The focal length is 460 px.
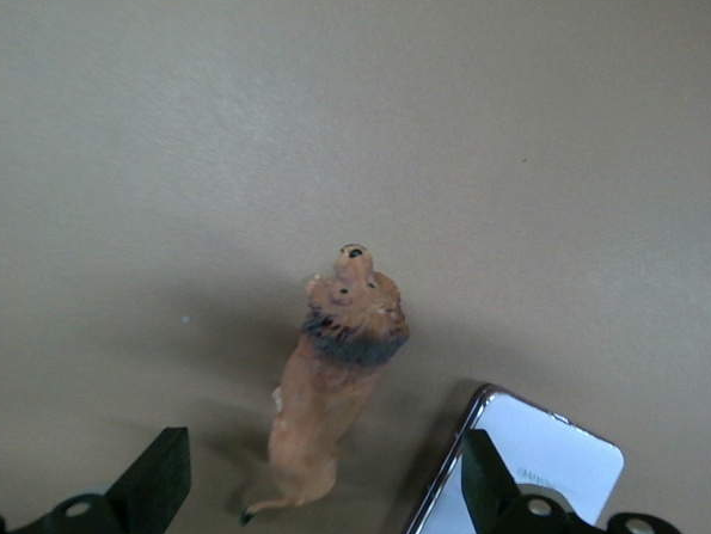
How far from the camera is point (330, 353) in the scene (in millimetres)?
147

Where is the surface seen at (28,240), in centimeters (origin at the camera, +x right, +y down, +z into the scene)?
(-13.5, -1.1, 18.9)

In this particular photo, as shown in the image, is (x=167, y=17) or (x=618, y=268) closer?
(x=167, y=17)

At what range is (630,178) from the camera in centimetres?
22.2

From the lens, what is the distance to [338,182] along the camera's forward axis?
8.03 inches

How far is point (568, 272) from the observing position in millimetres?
221

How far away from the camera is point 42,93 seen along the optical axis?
0.609 ft

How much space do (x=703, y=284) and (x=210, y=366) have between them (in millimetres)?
243

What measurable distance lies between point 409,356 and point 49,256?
0.16 metres

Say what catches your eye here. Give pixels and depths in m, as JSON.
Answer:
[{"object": "lion statue", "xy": [335, 385], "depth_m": 0.156}]

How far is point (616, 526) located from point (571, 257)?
0.15m

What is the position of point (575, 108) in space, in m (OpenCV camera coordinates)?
(0.103, -0.075, 0.215)

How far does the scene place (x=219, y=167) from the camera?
0.646ft

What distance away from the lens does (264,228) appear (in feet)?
0.66

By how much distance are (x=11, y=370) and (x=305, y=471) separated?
0.435 feet

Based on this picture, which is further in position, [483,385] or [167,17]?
[483,385]

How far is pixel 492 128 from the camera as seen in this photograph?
0.21 m
